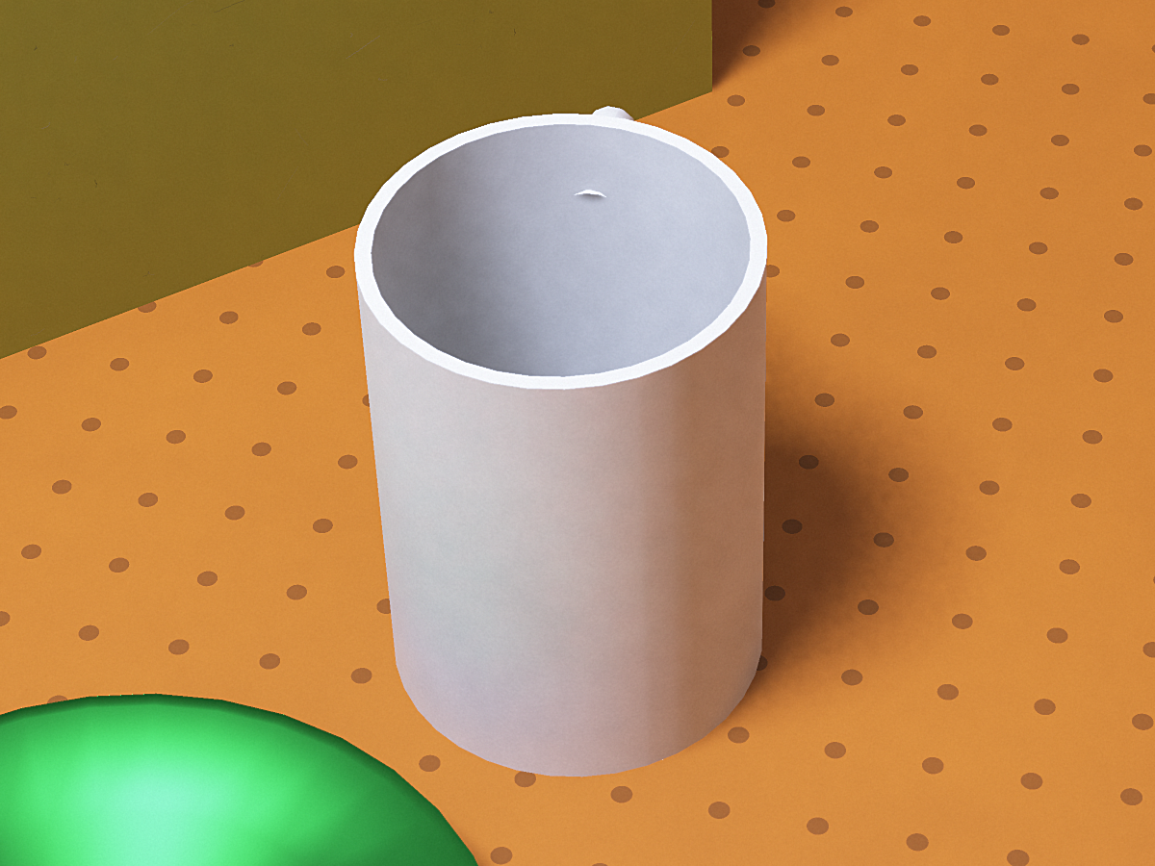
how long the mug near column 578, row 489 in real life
Roughly 12.9cm at its longest.
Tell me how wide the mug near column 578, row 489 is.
7.3cm
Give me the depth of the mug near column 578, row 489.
Depth: 60.6cm.
